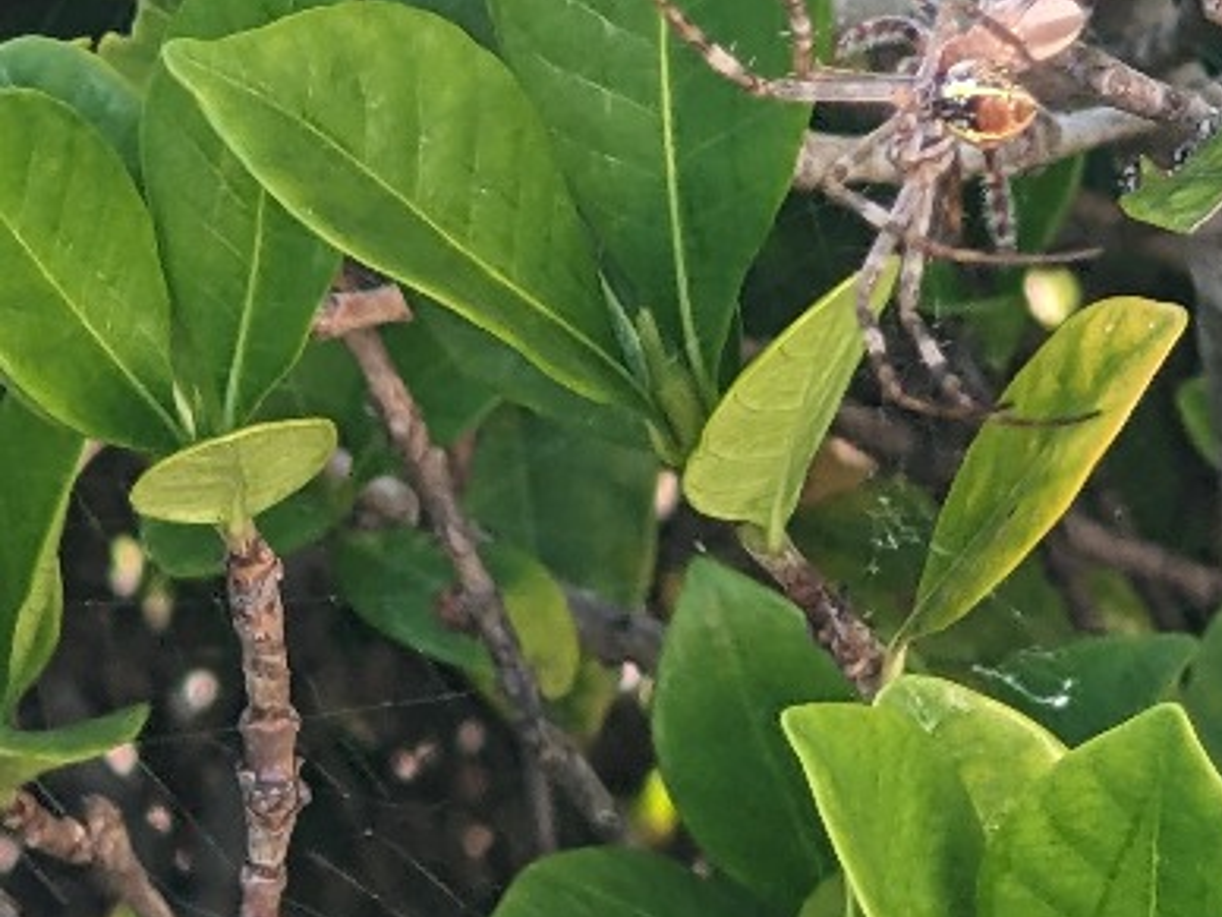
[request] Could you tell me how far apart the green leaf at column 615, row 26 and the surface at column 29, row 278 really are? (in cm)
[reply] 7.4 cm
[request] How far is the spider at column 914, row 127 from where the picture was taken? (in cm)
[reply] 60.1 cm
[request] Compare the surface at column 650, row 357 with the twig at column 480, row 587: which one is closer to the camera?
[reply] the surface at column 650, row 357
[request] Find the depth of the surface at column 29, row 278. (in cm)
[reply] 49.1 cm
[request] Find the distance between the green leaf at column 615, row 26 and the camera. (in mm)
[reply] 506 mm
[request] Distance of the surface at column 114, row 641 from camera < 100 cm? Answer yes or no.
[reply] yes
